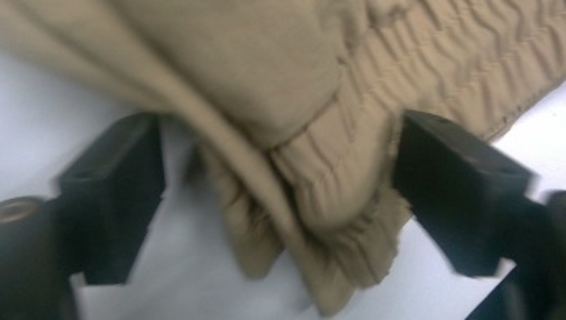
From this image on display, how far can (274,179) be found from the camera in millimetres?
102

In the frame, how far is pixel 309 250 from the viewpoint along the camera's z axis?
0.108 meters

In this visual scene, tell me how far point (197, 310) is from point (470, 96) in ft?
0.400

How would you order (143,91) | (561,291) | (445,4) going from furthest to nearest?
(445,4), (143,91), (561,291)

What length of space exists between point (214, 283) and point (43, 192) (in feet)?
0.200

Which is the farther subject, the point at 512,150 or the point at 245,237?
the point at 512,150

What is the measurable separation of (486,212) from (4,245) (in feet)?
0.303

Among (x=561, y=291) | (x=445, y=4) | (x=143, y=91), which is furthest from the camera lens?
(x=445, y=4)

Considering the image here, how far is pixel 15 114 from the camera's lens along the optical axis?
0.104m

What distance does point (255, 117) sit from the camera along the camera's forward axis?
0.304ft

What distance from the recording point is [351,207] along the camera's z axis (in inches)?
4.08

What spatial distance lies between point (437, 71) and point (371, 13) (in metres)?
0.030

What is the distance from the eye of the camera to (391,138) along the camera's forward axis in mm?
117

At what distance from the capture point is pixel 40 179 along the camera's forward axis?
0.105 meters

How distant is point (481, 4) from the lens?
0.438 feet

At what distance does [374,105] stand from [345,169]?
1.03 inches

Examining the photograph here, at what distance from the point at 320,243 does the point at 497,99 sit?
3.38 inches

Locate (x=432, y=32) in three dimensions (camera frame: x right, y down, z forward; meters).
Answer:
(0.053, -0.046, 0.129)

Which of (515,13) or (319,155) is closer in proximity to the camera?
(319,155)

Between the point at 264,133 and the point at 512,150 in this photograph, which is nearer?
the point at 264,133

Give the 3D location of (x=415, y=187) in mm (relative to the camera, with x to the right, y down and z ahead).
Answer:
(36, 8, 99)

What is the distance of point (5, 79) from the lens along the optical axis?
0.342 ft

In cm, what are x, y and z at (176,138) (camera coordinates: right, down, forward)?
(-3.4, -0.7, 11.2)
